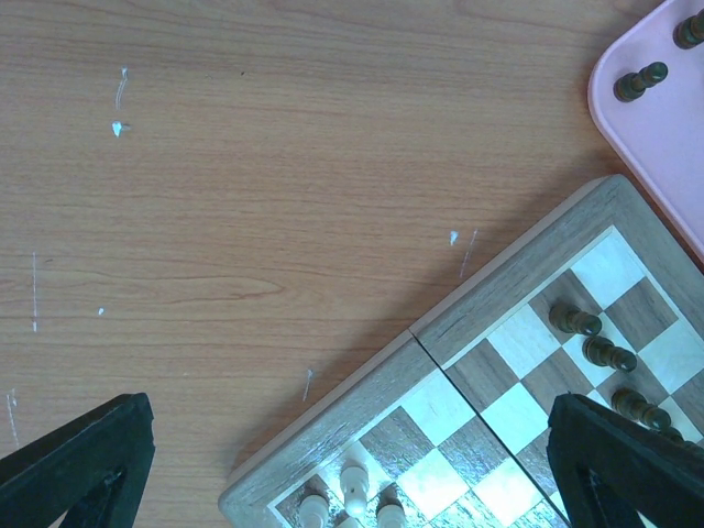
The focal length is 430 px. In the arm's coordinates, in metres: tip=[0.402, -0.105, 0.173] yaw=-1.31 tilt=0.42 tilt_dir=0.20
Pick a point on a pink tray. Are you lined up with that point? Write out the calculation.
Pink tray: pixel (656, 131)
Where the gripper would land: (343, 320)
Offset right in the image ≈ 0.184 m
Offset up in the image ≈ 0.110 m
Image right, in the arm's axes = (cos(yaw), sin(yaw)) = (cos(-1.31), sin(-1.31)) = (0.258, -0.966)
Image up, in the arm's axes = (-sin(yaw), cos(yaw)) = (0.966, 0.258)
Move = offset right · image right + offset up · image up = 0.184 · (0.258, -0.966) + 0.110 · (0.966, 0.258) = (0.154, -0.149) m
New position = tip + move = (0.402, -0.105) + (0.154, -0.149) = (0.556, -0.254) m
Length of the move = √(0.154² + (-0.149)²) = 0.214 m
Lined up (within 0.02 m)? 0.214 ≥ 0.02, so no
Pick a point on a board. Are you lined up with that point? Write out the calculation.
Board: pixel (448, 440)
Where the gripper would land: (343, 320)
Offset right in the image ≈ 0.057 m
Offset up in the image ≈ -0.063 m
Image right, in the arm's axes = (cos(yaw), sin(yaw)) = (cos(-1.31), sin(-1.31)) = (0.258, -0.966)
Image up, in the arm's axes = (-sin(yaw), cos(yaw)) = (0.966, 0.258)
Move = offset right · image right + offset up · image up = 0.057 · (0.258, -0.966) + (-0.063) · (0.966, 0.258) = (-0.046, -0.071) m
New position = tip + move = (0.402, -0.105) + (-0.046, -0.071) = (0.356, -0.176) m
Length of the move = √((-0.046)² + (-0.071)²) = 0.085 m
Lined up (within 0.02 m)? 0.085 ≥ 0.02, so no
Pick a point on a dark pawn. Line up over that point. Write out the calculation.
Dark pawn: pixel (600, 351)
Where the gripper would land: (343, 320)
Offset right in the image ≈ 0.131 m
Offset up in the image ≈ -0.012 m
Image right, in the arm's axes = (cos(yaw), sin(yaw)) = (cos(-1.31), sin(-1.31)) = (0.258, -0.966)
Image up, in the arm's axes = (-sin(yaw), cos(yaw)) = (0.966, 0.258)
Move = offset right · image right + offset up · image up = 0.131 · (0.258, -0.966) + (-0.012) · (0.966, 0.258) = (0.022, -0.130) m
New position = tip + move = (0.402, -0.105) + (0.022, -0.130) = (0.424, -0.235) m
Length of the move = √(0.022² + (-0.130)²) = 0.132 m
Lined up before the move (within 0.02 m)? 0.132 ≥ 0.02, so no
